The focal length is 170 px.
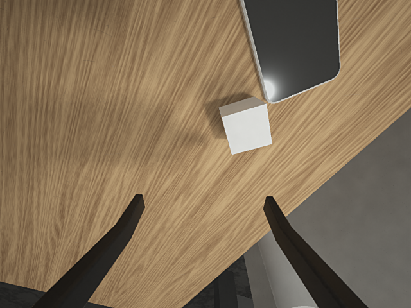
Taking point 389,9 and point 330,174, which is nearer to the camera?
point 389,9

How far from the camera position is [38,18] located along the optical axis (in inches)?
5.84

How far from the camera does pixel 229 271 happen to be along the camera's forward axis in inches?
57.97

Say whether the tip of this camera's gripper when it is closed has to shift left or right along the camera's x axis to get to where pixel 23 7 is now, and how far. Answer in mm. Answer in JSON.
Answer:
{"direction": "left", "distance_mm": 156}

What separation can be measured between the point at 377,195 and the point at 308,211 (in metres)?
0.20

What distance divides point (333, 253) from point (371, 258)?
0.280 feet

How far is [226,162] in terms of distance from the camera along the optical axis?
217mm

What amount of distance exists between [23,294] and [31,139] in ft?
8.55

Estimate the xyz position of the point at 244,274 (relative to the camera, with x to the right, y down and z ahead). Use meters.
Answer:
(0.358, 1.097, 1.514)

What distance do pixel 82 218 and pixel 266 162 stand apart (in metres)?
0.29

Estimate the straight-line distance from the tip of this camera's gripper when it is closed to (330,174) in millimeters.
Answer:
204

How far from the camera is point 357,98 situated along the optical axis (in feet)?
0.59

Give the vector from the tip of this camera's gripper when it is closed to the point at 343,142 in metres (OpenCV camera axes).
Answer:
(0.170, -0.046, 0.092)

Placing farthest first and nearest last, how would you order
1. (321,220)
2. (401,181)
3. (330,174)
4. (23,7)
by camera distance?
(321,220) → (401,181) → (330,174) → (23,7)

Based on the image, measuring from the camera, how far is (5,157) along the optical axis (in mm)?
214

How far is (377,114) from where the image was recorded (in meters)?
0.19

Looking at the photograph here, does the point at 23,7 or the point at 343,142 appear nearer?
the point at 23,7

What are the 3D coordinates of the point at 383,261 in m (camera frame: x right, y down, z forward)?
(0.403, 0.245, 0.379)

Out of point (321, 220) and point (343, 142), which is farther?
point (321, 220)

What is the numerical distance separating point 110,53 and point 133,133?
83mm

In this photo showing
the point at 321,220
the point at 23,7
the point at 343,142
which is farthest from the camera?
the point at 321,220

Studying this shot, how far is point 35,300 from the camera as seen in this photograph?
1732mm

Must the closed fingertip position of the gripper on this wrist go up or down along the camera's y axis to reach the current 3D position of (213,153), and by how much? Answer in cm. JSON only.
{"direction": "up", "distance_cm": 3.3}

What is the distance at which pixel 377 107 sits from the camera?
0.605 ft

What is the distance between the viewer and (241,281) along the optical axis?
1.56m

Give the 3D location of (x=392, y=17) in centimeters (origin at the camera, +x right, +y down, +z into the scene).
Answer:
(16.5, -12.1, 14.8)

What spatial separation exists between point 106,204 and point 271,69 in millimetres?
280
